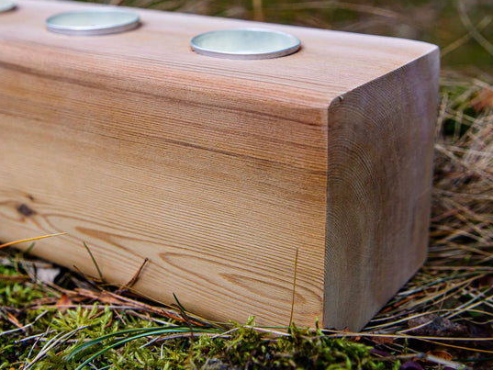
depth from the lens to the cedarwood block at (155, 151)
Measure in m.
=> 0.339 m
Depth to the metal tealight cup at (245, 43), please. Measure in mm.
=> 351 mm
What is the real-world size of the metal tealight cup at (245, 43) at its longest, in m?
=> 0.039 m
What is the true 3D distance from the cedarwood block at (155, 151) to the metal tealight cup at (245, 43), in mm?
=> 51 mm
